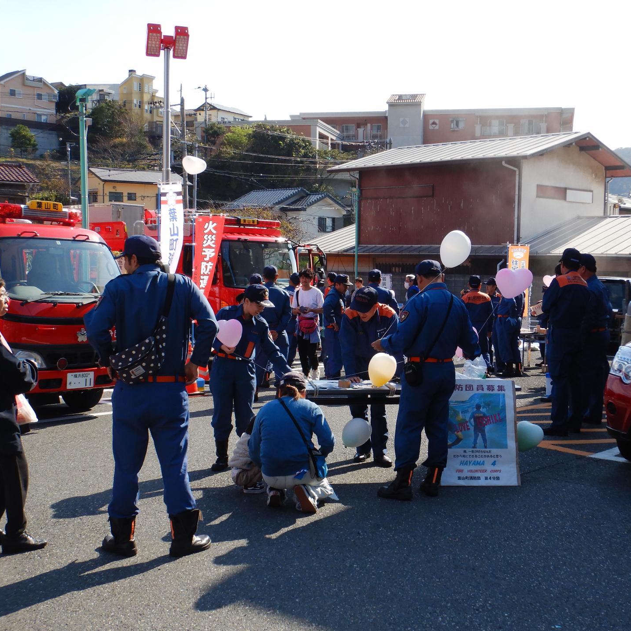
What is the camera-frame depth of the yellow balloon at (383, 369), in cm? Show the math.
Edge pixels: (381, 352), (381, 386)
Actual span across the line of sight ≈ 28.5 cm
Span in pixels = 386 − 352 = 34 px
Focal length ≈ 690 px
Depth = focal length × actual span / span in pixels = 690 × 28.5 / 34 = 578.4 cm
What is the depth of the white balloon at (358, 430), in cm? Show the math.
Edge pixels: (342, 432), (371, 432)
Actual span across the line of sight ≈ 26.1 cm
Span in pixels = 371 − 342 = 29 px
Depth = focal length × actual span / span in pixels = 690 × 26.1 / 29 = 621.0 cm
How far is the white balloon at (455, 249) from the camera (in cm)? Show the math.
Edge pixels: (454, 229), (454, 267)
Actual span across the line of sight ≈ 36.8 cm
Span in pixels = 267 − 229 = 38 px
Depth = focal length × actual span / span in pixels = 690 × 36.8 / 38 = 668.2 cm
